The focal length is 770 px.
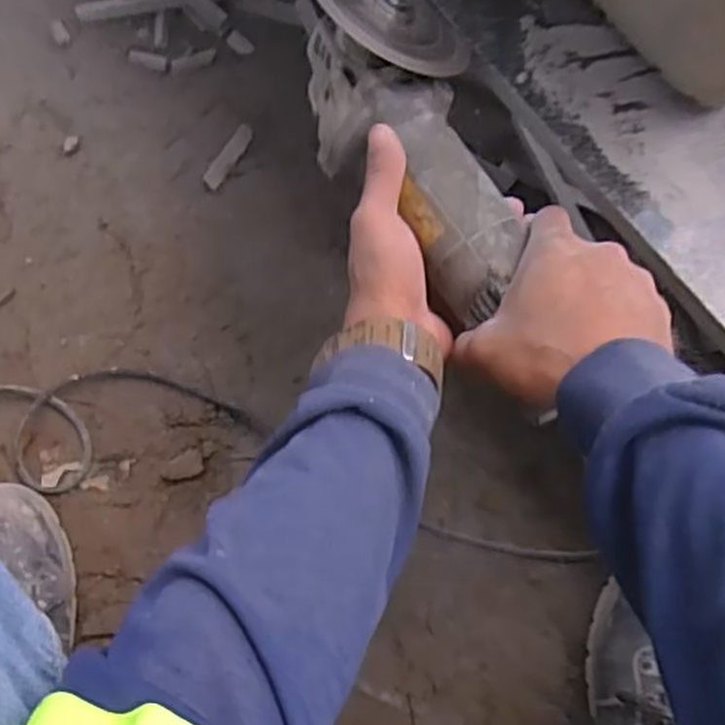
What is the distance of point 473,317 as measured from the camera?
436 millimetres

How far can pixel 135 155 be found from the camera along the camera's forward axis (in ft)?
2.429

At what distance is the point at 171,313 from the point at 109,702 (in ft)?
1.631

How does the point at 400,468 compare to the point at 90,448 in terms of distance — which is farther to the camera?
the point at 90,448

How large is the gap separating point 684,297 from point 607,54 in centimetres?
14.7

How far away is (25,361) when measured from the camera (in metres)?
0.687

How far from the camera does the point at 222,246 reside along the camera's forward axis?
0.718 m

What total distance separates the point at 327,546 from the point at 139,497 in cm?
39.7

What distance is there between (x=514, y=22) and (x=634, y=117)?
89 millimetres

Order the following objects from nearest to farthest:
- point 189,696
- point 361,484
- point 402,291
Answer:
point 189,696 → point 361,484 → point 402,291

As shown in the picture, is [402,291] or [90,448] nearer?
[402,291]

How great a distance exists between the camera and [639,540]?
31.8 centimetres

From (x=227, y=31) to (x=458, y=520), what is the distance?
51.5cm

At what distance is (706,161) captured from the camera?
0.468 m

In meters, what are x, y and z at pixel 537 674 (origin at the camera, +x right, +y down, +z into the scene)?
(0.143, 0.256, 0.628)

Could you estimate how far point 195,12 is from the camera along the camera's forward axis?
779 millimetres

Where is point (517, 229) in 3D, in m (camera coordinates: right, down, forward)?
(0.080, -0.069, 0.433)

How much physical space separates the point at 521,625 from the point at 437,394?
330 millimetres

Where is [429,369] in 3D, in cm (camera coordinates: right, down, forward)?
(3.3, 0.5, 40.0)

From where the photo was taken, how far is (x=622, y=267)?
0.396 m

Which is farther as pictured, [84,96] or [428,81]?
[84,96]

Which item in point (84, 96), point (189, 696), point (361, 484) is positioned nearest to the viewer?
point (189, 696)

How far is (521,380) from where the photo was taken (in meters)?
0.382
